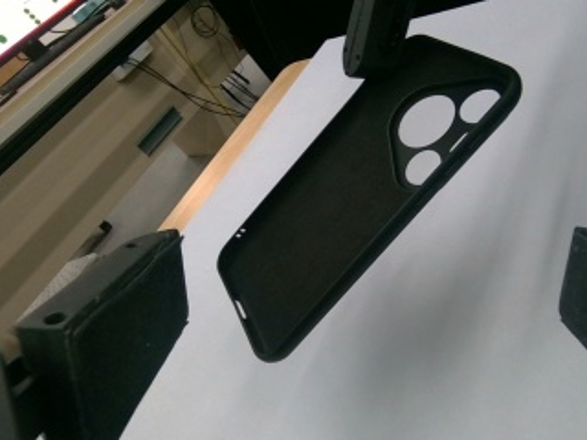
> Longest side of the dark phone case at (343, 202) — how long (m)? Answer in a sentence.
I'd put the dark phone case at (343, 202) at 0.167m.
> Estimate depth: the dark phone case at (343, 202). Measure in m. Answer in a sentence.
I'd say 0.194m.
